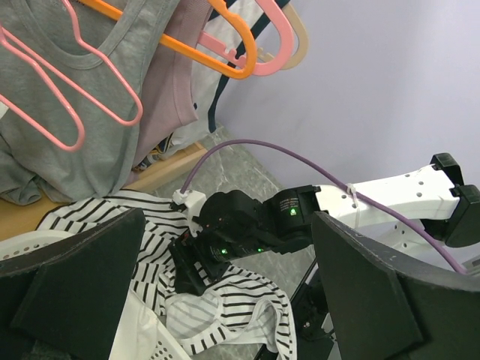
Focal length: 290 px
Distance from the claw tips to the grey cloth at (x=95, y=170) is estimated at 378mm.
